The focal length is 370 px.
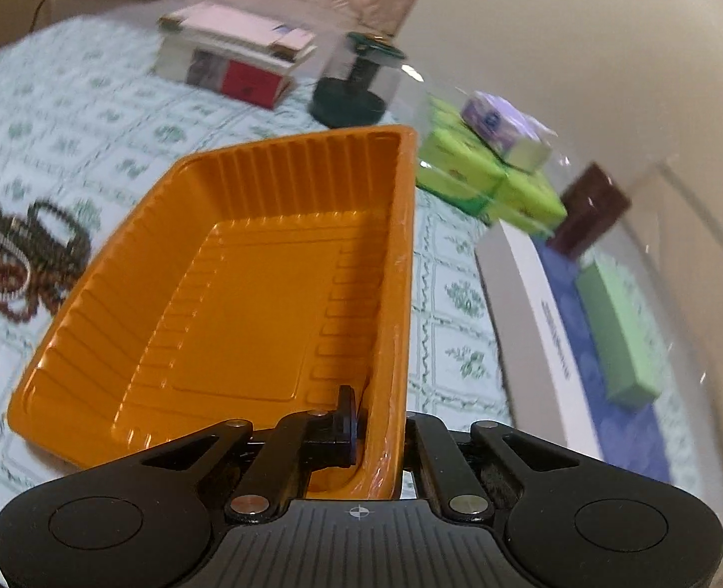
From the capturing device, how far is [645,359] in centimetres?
34.4

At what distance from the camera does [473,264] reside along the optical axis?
440 millimetres

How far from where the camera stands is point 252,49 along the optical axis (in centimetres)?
44.3

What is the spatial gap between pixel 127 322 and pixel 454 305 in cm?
31.0

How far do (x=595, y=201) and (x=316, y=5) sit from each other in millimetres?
1851

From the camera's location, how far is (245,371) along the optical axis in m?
0.18

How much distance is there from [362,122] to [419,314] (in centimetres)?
34.9

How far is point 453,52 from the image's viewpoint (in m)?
1.10

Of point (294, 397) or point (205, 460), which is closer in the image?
point (205, 460)

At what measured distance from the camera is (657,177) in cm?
119.9

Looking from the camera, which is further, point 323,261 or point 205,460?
point 323,261

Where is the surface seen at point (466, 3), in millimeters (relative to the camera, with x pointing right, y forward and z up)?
(360, 961, 1004)

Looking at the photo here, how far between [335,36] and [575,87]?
2.996 feet

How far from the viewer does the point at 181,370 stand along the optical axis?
0.611 ft

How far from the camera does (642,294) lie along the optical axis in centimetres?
81.8

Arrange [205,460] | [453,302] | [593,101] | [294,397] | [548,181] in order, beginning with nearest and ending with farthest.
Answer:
[205,460] < [294,397] < [453,302] < [548,181] < [593,101]

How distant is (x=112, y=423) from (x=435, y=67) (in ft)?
4.57

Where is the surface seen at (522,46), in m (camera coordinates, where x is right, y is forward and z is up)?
(0.576, 1.031, 0.894)

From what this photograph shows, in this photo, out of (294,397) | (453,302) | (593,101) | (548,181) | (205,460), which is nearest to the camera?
(205,460)

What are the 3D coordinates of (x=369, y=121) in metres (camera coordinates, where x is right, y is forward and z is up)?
(0.013, 0.548, 0.274)

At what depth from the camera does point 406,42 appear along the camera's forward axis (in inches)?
43.47

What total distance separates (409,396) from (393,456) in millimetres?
203

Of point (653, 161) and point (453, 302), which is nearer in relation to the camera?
point (453, 302)
